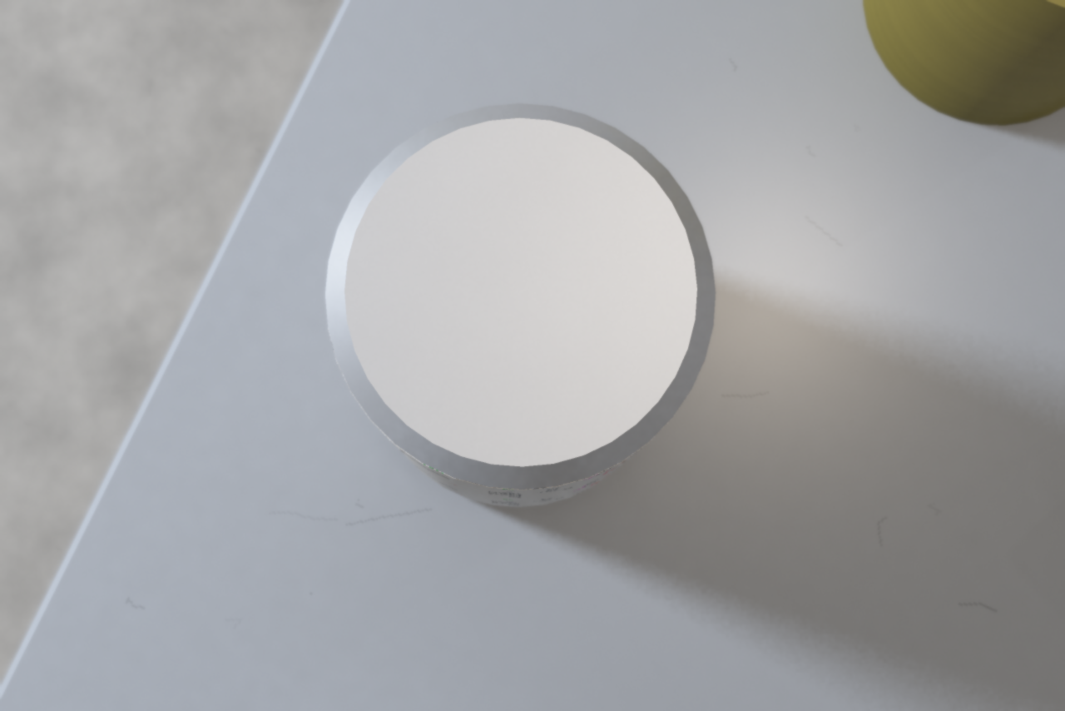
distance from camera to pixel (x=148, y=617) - 40.7 centimetres
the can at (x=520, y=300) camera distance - 30.7 centimetres
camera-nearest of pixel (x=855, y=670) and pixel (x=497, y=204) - pixel (x=497, y=204)
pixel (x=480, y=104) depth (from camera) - 42.5 centimetres
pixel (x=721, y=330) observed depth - 41.8 centimetres
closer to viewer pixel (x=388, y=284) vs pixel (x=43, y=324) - pixel (x=388, y=284)
